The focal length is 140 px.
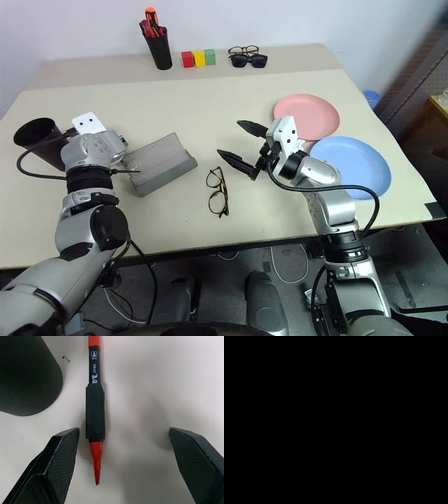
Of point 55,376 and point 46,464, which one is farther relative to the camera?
point 55,376

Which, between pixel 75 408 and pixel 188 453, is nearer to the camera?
pixel 188 453

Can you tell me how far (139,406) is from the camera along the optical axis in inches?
4.58

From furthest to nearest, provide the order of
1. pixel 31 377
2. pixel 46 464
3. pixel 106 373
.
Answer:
pixel 106 373 → pixel 31 377 → pixel 46 464

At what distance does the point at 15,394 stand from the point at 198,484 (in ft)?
0.40

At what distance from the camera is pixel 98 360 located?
0.12 metres

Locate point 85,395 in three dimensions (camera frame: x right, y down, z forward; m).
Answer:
(-0.024, -0.022, 0.125)

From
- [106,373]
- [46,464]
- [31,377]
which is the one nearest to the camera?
[46,464]

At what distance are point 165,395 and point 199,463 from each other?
66mm

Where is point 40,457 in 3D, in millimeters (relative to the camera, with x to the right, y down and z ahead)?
(-33, 17, 63)

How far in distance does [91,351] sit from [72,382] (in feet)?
0.11

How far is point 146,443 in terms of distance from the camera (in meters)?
0.11

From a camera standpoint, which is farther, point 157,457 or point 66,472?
point 157,457

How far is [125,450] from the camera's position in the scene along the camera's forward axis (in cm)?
10.8

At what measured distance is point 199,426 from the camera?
10.8 cm

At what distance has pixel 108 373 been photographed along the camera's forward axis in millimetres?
129

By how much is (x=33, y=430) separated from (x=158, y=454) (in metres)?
0.11

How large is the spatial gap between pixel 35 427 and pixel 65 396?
0.04 m

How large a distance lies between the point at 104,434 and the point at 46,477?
57mm

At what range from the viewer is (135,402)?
4.64 inches

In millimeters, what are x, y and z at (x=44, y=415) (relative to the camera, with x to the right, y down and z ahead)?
(-61, -4, 125)

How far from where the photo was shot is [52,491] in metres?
0.06

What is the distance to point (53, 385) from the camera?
0.379ft
